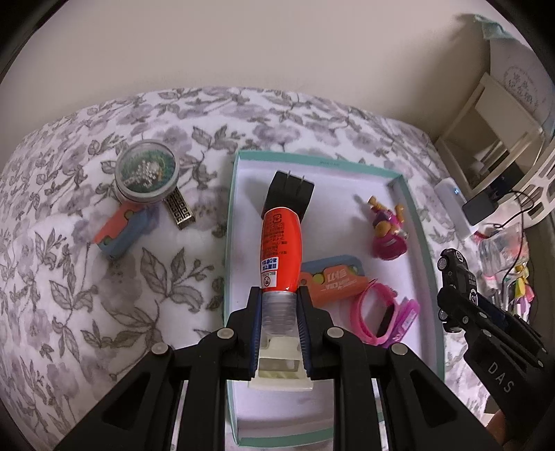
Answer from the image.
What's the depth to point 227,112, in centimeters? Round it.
30 centimeters
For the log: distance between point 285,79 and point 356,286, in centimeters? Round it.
40 centimeters
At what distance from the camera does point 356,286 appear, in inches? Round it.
7 inches
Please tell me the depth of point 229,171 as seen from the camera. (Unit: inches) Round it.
10 inches
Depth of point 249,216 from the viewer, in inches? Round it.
9 inches
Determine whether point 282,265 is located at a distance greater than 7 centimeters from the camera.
Yes
